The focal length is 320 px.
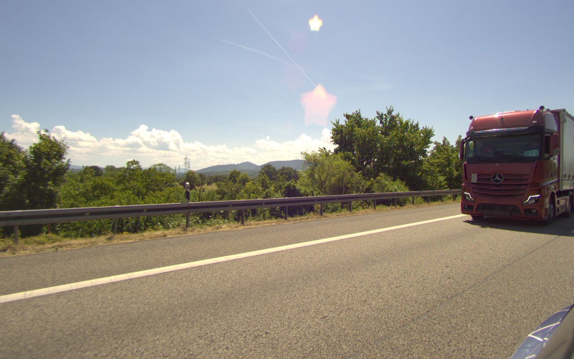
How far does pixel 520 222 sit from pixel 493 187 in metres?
1.38

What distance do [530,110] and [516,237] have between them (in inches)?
192

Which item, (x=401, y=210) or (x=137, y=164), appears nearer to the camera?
(x=137, y=164)

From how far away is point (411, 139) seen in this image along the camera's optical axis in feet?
93.0

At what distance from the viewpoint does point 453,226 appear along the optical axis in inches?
394

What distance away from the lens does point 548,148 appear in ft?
35.8

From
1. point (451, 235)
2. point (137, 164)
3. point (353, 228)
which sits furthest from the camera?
point (137, 164)

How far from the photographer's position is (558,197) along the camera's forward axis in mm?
11338

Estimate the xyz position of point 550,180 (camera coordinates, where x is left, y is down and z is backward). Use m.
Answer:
(-8.50, 0.03, -10.37)

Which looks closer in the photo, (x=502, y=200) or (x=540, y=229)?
(x=540, y=229)

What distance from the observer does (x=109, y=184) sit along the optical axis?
41.0 feet

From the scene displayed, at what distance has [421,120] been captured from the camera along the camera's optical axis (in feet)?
108

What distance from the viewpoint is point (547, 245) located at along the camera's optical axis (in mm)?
7268

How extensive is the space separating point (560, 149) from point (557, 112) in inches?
77.2

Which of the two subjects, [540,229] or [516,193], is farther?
[516,193]

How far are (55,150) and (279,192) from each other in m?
10.3

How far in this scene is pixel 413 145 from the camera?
1169 inches

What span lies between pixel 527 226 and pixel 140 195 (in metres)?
13.0

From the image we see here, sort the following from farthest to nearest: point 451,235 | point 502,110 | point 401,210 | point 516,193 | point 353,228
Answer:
point 401,210 → point 502,110 → point 516,193 → point 353,228 → point 451,235

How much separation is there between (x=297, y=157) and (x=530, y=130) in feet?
47.3

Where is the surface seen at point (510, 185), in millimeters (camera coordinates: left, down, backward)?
(-7479, 192, -10739)

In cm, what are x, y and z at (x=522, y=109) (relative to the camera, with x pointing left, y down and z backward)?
(-801, -227, -1087)

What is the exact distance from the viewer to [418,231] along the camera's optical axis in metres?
9.06
